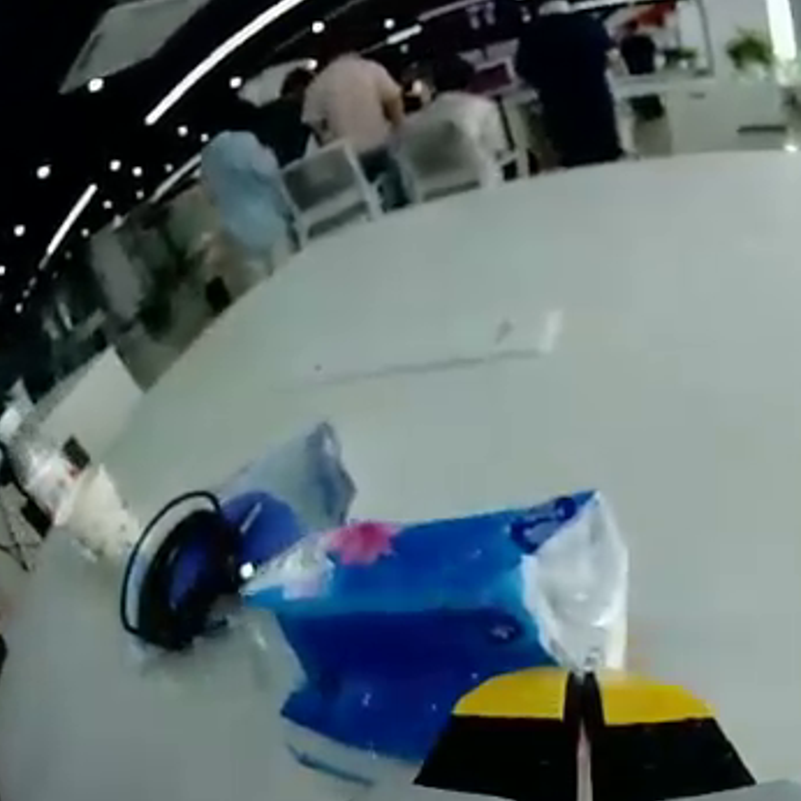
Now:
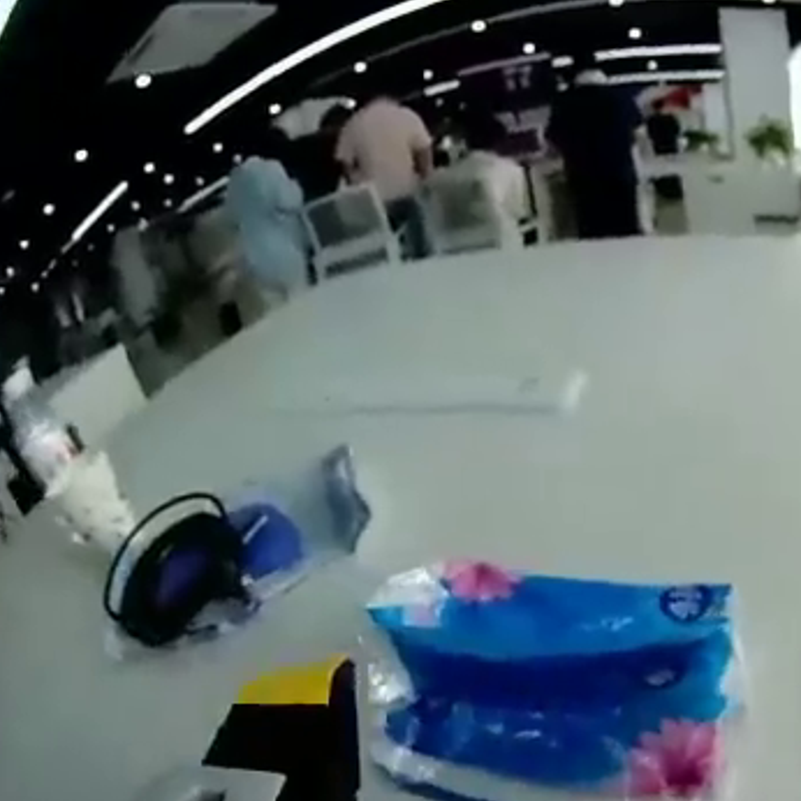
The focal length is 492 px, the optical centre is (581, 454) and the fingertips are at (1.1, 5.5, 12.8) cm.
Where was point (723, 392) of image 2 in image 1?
[702, 322]
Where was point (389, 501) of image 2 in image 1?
[374, 473]
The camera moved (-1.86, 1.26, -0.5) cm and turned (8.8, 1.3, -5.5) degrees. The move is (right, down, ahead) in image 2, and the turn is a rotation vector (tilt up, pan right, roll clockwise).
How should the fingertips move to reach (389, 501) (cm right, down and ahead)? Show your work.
Same point in image 1: (374, 473)
Lens distortion: too large to triangulate
Depth by eye ≈ 28.6 cm
Right of the camera ≈ -11.8 cm
Down from the camera ≈ 2.9 cm
From the fingertips = (right, down, depth) − fingertips = (-11.8, 2.9, 28.6) − (1.1, 5.5, 12.8) = (-12.9, -2.6, 15.8) cm
Between the fingers? no
